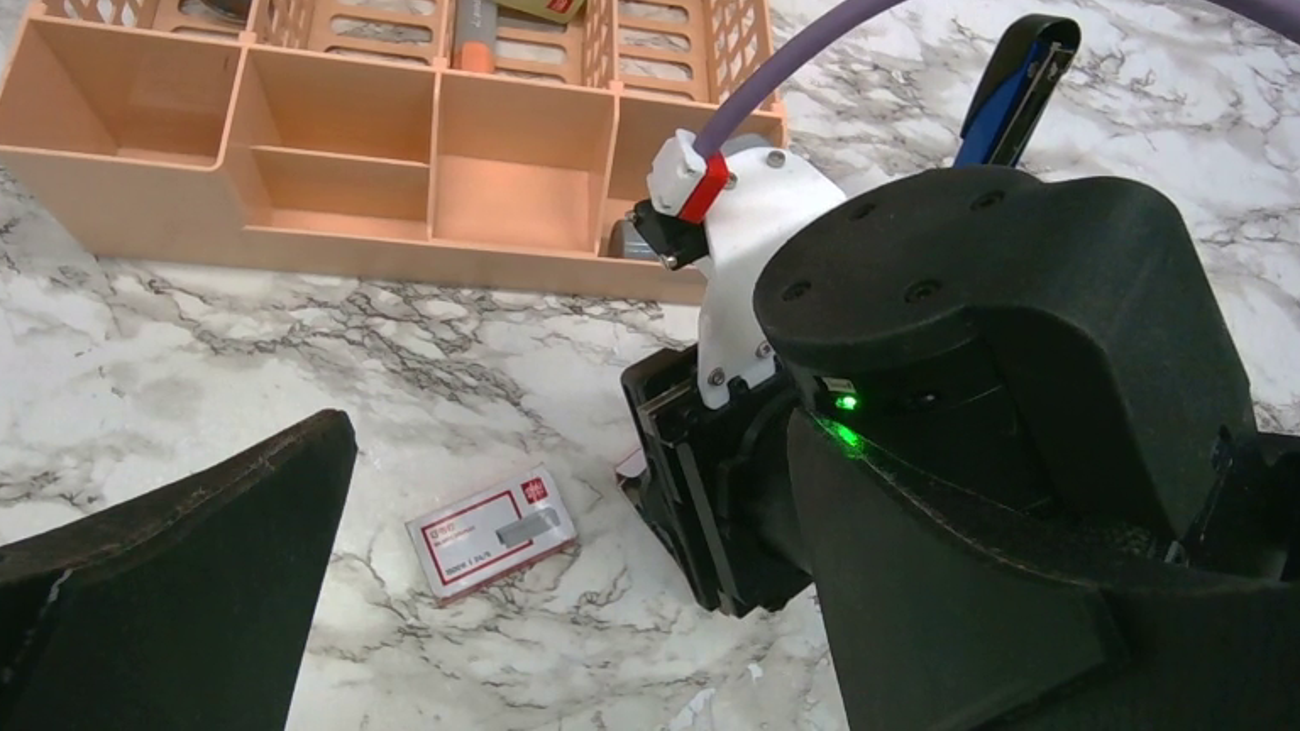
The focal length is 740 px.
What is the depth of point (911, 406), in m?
0.129
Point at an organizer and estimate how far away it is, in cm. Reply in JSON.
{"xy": [192, 134], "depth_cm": 36.0}
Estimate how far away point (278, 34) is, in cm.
35.2
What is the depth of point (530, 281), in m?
0.378
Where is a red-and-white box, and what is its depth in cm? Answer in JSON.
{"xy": [505, 527], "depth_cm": 32.7}
